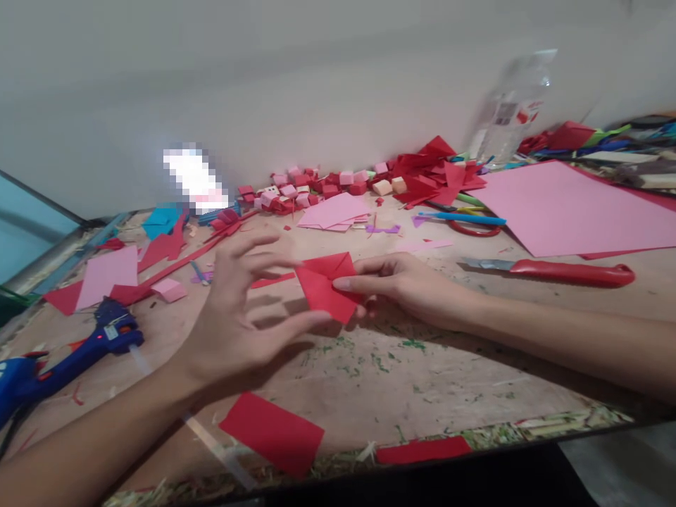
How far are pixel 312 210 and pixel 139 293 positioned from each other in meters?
0.334

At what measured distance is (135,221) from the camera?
51.5 cm

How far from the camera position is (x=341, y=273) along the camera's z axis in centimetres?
22.6

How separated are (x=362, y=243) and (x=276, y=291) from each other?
0.162 meters

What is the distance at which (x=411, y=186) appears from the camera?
45.4 cm

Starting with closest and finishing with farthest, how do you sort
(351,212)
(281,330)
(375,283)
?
(281,330), (375,283), (351,212)

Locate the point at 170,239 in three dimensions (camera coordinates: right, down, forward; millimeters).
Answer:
(-332, -37, 423)

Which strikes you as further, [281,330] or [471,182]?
[471,182]

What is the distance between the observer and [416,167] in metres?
0.478

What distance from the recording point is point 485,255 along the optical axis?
30.9 cm

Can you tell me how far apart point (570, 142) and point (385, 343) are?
658 mm

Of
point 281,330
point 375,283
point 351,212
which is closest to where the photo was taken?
point 281,330

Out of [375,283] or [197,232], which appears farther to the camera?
[197,232]

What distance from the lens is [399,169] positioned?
0.492m

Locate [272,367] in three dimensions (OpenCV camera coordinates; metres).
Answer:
(-0.067, 0.153, 0.220)

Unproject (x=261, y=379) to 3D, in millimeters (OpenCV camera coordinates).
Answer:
(-75, 163, 211)

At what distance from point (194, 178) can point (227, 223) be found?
0.179 meters

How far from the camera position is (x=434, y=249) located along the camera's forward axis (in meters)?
0.329

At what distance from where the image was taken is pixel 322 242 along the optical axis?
370mm

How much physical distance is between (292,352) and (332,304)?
84 millimetres

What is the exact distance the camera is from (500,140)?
0.453m

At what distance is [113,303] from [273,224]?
11.08 inches
